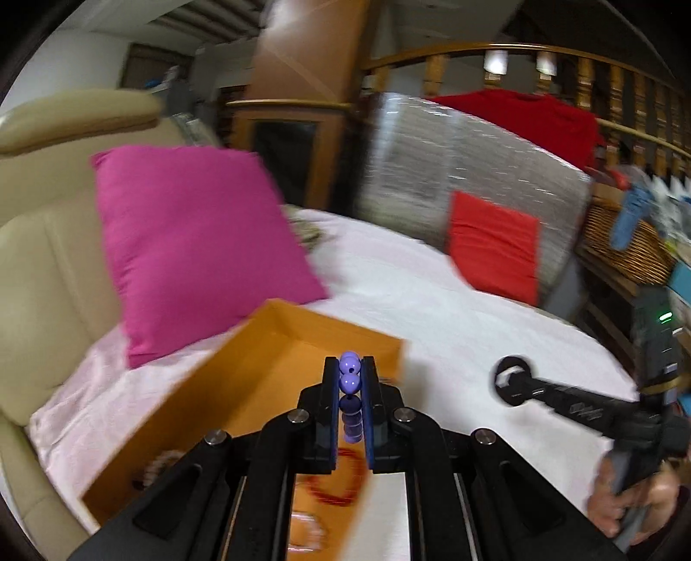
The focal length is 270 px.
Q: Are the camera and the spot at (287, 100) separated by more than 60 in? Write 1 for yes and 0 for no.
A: 0
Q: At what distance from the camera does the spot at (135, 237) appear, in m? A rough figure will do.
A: 0.26 m
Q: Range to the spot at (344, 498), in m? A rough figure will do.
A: 0.20 m
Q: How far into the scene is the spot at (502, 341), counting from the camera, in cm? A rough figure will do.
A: 49 cm
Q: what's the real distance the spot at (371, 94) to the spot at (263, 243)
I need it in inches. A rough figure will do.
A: 34 in
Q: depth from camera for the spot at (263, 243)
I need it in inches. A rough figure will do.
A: 16 in
